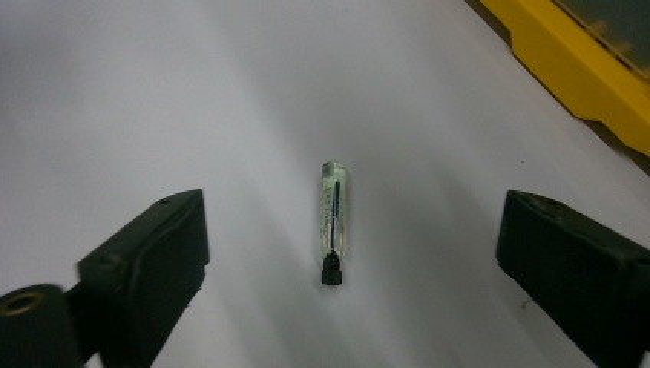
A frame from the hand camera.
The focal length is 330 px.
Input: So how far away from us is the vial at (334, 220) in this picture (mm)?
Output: Around 142 millimetres.
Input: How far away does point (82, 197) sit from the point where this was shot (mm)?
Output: Around 142 millimetres.
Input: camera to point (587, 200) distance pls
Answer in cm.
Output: Around 15.5 centimetres.
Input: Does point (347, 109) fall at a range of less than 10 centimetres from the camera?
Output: No.
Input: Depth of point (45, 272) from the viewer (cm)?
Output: Around 13.0 centimetres.
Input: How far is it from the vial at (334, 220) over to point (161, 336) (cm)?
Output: Around 8.4 centimetres.
